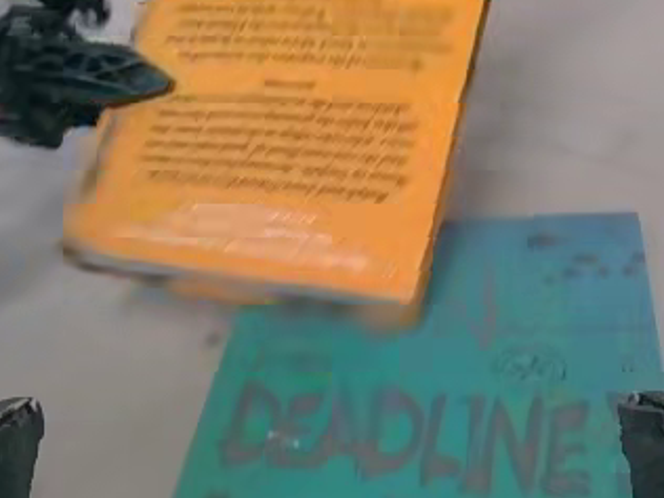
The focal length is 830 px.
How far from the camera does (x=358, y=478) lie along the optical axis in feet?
0.883

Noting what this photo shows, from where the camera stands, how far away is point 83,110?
0.383 meters

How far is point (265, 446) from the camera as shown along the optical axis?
28.6 centimetres

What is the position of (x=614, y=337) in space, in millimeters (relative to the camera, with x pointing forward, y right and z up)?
(299, 99, -31)

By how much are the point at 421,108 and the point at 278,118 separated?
58 mm

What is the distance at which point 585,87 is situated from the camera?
18.71 inches

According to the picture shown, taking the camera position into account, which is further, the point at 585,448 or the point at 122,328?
the point at 122,328

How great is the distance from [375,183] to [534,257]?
7.1 centimetres

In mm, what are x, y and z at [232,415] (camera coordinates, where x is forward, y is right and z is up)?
(299, -37, -61)

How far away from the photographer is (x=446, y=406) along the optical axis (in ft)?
0.940

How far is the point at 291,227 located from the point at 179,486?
10.7 cm

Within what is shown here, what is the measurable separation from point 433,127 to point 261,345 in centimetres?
10.7

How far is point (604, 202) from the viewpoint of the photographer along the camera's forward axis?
0.399 metres

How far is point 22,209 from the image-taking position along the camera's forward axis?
478mm

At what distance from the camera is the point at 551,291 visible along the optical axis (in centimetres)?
32.1

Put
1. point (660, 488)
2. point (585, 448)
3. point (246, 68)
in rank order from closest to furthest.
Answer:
point (660, 488)
point (585, 448)
point (246, 68)

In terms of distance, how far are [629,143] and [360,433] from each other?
0.755 ft

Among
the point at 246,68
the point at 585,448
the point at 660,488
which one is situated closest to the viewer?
the point at 660,488

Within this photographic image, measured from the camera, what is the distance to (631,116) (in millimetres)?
447

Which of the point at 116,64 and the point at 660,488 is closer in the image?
the point at 660,488

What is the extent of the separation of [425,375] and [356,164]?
0.283 ft

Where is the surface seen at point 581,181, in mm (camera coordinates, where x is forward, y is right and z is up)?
(412, 118, 31)
